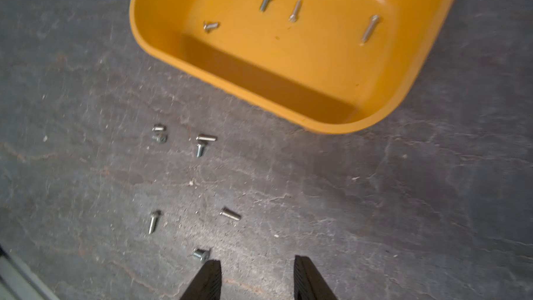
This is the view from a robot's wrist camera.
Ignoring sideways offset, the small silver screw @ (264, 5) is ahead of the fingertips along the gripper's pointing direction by 209mm.
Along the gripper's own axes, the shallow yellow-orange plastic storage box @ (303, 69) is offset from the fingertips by 47mm to the right, 77mm up and 166mm forward.
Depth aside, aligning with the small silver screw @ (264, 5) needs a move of 6mm to the right and 136mm up.
